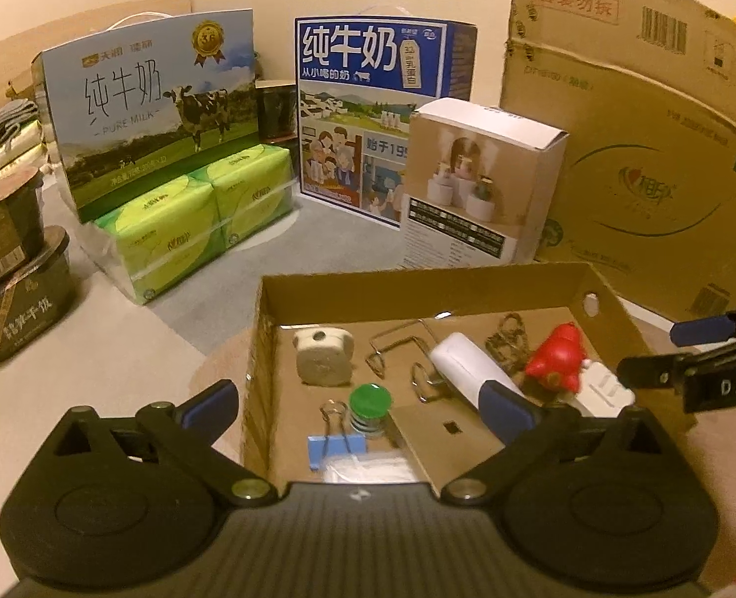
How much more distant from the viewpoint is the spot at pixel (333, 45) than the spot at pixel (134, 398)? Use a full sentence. Along the optical axis, the spot at pixel (333, 45) is offset behind the spot at pixel (134, 398) by 111 mm.
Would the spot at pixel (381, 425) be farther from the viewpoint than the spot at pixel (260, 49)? No
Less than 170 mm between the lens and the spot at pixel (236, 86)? No
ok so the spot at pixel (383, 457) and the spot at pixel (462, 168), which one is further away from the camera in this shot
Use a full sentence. Of the two, the spot at pixel (383, 457) and the spot at pixel (462, 168), the farther is the spot at pixel (462, 168).
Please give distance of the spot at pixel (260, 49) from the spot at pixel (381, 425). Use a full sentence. Taking depth into account, the spot at pixel (260, 49) and the spot at pixel (381, 425) are 1433 mm apart.
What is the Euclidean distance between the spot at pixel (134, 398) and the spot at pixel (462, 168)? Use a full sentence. The Euclidean distance from the spot at pixel (134, 398) to the spot at pixel (462, 168) measures 357 mm.
